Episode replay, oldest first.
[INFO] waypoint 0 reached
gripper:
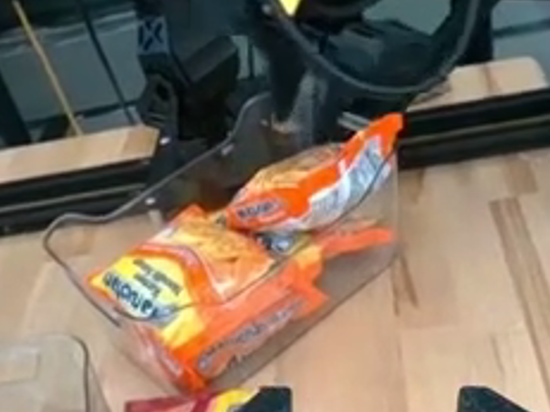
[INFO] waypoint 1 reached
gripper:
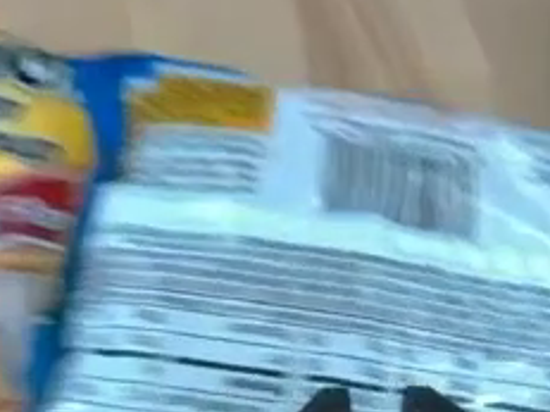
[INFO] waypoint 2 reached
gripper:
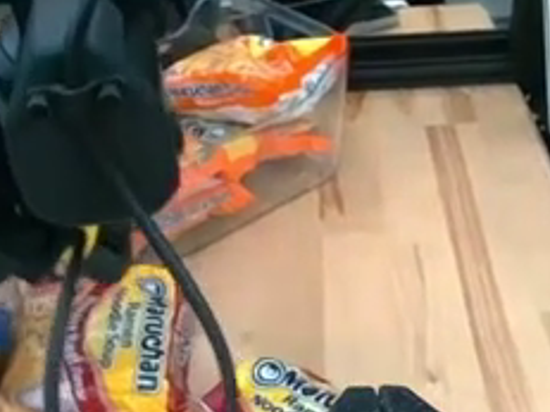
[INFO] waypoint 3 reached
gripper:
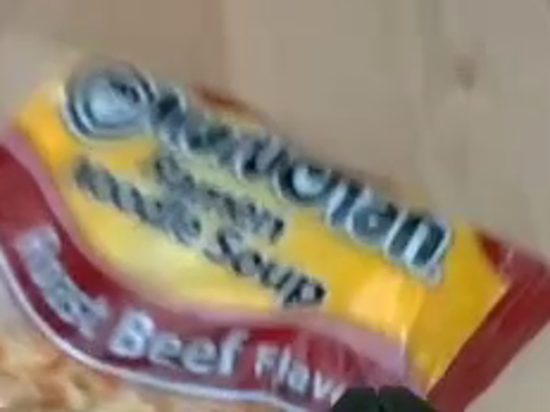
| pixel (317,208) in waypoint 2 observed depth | 60.2 cm |
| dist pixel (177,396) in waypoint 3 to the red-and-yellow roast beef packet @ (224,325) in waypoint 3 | 1.7 cm |
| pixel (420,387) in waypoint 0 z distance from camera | 53.6 cm |
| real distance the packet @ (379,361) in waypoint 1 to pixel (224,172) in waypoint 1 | 4.7 cm |
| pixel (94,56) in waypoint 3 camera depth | 23.8 cm |
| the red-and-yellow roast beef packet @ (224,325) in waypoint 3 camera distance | 15.1 cm |
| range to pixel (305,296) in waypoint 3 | 15.3 cm |
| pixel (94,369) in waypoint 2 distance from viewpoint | 43.1 cm |
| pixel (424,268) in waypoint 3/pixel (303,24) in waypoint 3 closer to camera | pixel (424,268) in waypoint 3 |
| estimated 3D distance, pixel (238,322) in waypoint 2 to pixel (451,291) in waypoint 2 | 14.5 cm |
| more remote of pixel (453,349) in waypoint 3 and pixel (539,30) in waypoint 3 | pixel (539,30) in waypoint 3 |
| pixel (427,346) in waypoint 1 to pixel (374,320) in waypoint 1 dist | 1.1 cm |
